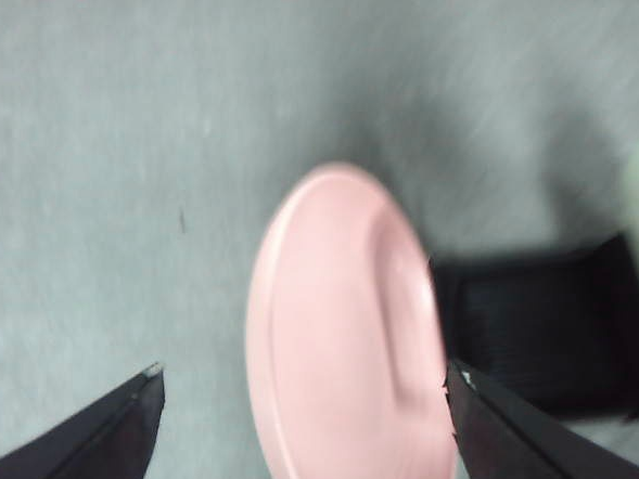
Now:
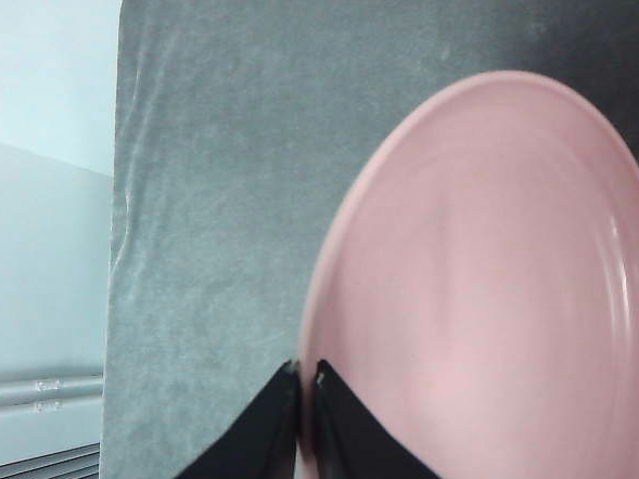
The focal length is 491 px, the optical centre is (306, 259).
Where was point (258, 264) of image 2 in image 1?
[9, 344]
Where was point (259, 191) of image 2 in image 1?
[10, 258]
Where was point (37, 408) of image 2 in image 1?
out of view
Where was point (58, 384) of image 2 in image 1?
out of view
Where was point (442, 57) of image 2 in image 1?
[205, 128]
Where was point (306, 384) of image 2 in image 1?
on the gripper
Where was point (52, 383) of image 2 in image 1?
out of view
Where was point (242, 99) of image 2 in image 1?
out of view
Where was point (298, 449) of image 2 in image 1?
on the gripper
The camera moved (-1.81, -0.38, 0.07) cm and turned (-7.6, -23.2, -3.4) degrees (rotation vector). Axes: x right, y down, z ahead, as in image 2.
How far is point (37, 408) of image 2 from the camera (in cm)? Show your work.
Match in image 1: out of view, so can't triangulate
Depth by eye: about 91.9 cm
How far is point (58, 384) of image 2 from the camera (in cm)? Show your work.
Match in image 1: out of view, so can't triangulate
Depth by eye: about 93.1 cm
